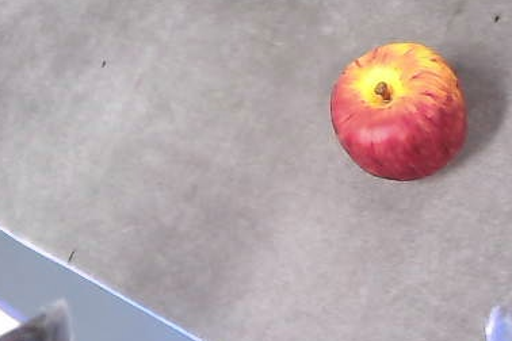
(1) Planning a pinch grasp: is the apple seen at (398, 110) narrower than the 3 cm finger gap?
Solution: No.
